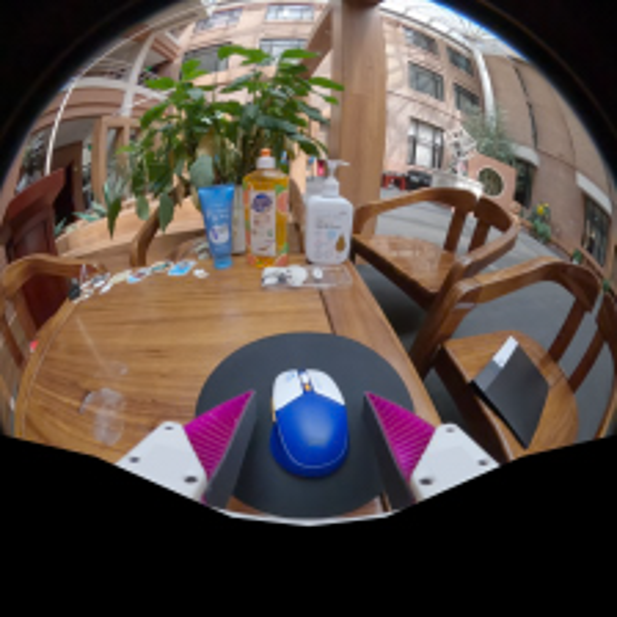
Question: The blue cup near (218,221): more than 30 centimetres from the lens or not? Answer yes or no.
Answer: Yes.

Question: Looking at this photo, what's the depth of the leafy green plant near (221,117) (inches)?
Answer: 23.5 inches.

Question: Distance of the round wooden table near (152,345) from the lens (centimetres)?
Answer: 26.7 centimetres.

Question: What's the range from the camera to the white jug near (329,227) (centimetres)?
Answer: 41.5 centimetres.

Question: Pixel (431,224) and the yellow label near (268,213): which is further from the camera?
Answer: Pixel (431,224).

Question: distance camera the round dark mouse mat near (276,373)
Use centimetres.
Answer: 24.7 centimetres.

